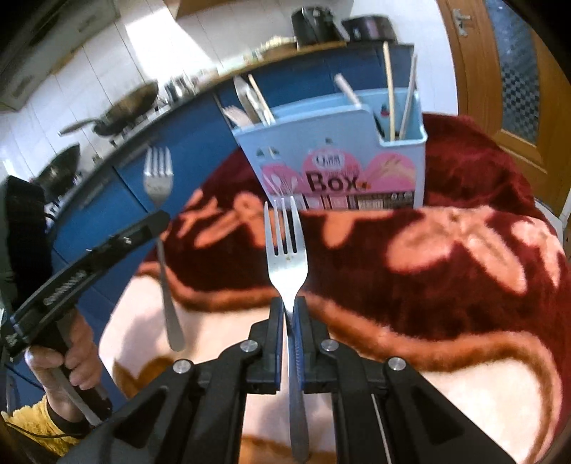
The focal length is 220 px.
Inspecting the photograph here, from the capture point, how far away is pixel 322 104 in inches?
7.86

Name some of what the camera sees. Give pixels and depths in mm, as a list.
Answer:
- blue utensil box (335, 157): 183 mm
- red flowered blanket (463, 286): 125 mm

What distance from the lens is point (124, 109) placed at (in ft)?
1.557

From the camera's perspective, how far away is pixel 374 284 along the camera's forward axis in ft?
0.518

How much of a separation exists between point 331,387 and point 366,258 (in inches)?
5.00

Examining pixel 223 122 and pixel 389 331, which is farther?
pixel 223 122

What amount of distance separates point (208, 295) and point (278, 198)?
0.136 meters

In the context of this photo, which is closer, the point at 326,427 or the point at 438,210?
the point at 326,427

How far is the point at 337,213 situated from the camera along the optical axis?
225mm

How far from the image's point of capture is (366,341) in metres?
0.133

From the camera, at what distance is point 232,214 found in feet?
0.958

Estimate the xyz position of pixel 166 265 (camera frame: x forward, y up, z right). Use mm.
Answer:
(278, -25, -169)

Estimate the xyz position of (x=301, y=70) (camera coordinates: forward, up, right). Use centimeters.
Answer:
(60.7, 64.8, 5.7)

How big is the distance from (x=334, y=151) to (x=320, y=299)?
5.03 inches

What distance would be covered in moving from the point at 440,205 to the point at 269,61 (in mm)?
683

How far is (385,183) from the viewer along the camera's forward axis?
18.7 centimetres

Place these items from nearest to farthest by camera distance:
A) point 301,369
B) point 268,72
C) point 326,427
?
1. point 301,369
2. point 326,427
3. point 268,72

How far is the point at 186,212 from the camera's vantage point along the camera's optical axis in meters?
0.366
